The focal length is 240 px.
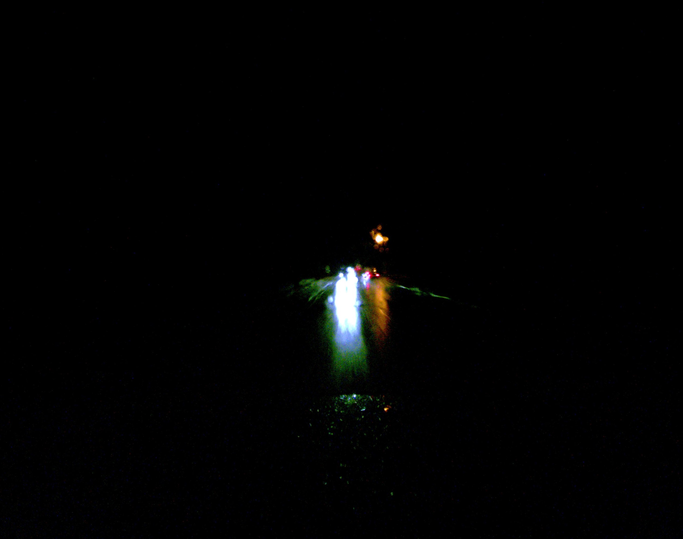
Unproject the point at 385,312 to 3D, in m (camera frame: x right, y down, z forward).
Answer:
(1.62, 1.55, 9.22)

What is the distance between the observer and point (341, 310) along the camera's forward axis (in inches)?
401

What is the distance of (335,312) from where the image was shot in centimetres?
967

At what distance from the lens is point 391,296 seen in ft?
46.1

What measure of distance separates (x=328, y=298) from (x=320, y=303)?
5.82 ft

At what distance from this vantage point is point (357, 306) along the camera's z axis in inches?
432

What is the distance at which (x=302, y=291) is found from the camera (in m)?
17.8

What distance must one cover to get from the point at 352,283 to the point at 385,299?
13.8 meters

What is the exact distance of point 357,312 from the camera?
9333 millimetres

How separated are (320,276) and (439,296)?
27072 millimetres

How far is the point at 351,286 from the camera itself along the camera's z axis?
73.7ft

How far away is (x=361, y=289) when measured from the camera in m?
19.4

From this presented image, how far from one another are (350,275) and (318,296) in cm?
2497

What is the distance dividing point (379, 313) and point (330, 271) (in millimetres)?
45732

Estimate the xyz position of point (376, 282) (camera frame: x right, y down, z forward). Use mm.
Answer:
(3560, 1020, 24980)

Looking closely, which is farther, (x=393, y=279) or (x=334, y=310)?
(x=393, y=279)

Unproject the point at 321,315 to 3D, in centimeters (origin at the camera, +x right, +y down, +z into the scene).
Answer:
(-82, 164, 913)

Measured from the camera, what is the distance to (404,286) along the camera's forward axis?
20.0 meters

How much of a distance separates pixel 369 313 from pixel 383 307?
1.23 metres
